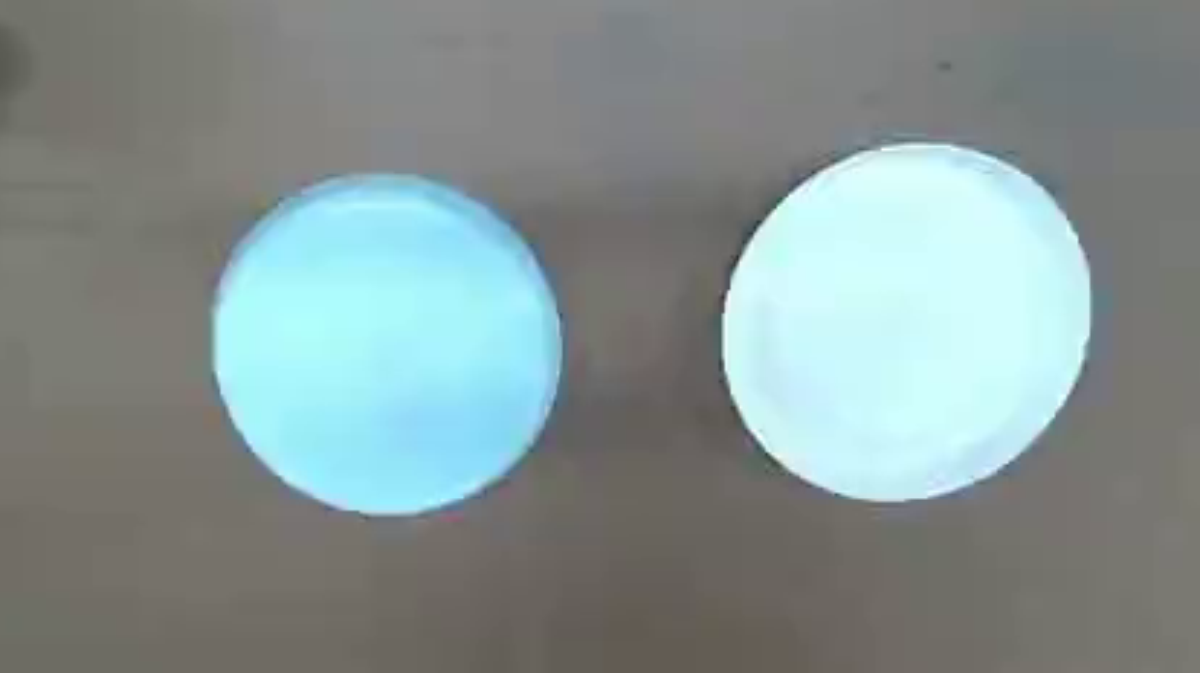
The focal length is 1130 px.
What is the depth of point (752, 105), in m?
0.550
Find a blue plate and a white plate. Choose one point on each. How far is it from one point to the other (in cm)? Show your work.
Blue plate: pixel (386, 340), depth ≈ 55.8 cm
White plate: pixel (911, 323), depth ≈ 57.6 cm
Gap across the image ≈ 26.8 cm
Depth gap = 57.6 - 55.8 = 1.8 cm
Distance = √(gap across the image² + depth gap²) = √(26.8² + 1.8²) = 26.9 cm
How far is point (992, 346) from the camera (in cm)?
57.8
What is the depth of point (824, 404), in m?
0.588
